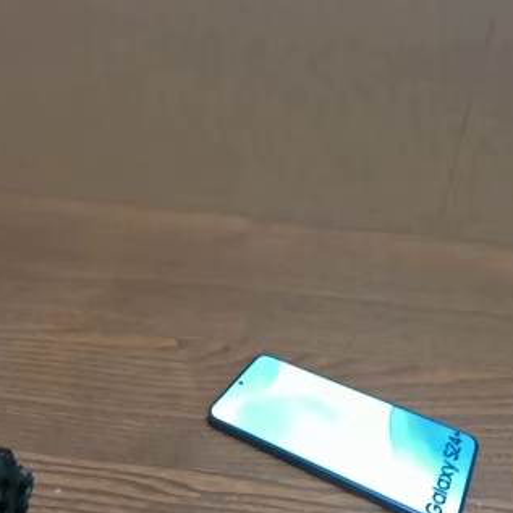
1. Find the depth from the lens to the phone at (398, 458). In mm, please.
311 mm
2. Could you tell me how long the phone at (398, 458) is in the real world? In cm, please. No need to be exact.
16 cm
